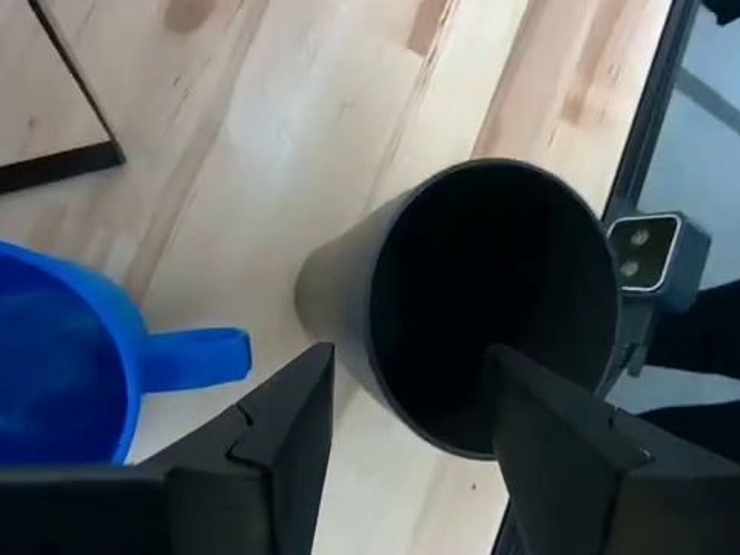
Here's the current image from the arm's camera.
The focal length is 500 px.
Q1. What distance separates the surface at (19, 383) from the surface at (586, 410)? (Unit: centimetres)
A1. 21.4 centimetres.

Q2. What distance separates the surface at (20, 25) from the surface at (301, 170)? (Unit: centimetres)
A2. 13.0 centimetres.

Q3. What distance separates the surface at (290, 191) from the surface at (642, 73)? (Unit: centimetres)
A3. 25.2 centimetres.

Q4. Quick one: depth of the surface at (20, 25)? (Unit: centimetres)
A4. 20.8 centimetres.

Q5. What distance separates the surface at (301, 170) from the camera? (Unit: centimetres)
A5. 24.7 centimetres.

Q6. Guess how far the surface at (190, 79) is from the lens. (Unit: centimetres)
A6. 23.0 centimetres.

